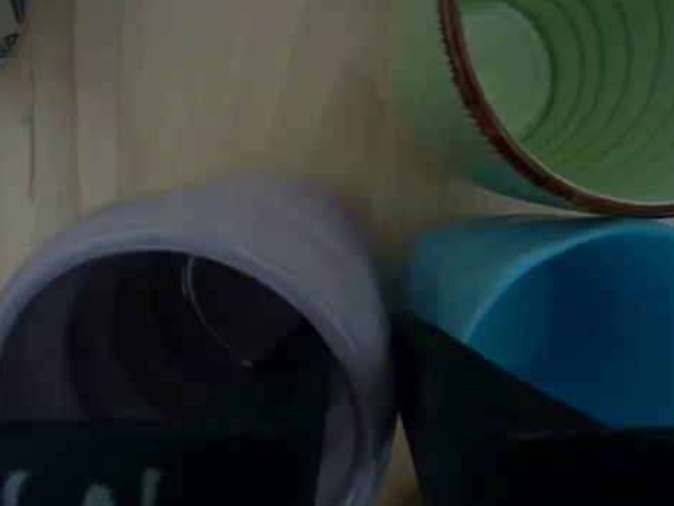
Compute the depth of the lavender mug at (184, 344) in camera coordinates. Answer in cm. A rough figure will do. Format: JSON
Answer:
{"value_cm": 16}
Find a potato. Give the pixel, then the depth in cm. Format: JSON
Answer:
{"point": null, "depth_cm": null}
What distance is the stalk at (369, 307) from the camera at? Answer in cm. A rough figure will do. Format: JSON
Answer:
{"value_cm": null}
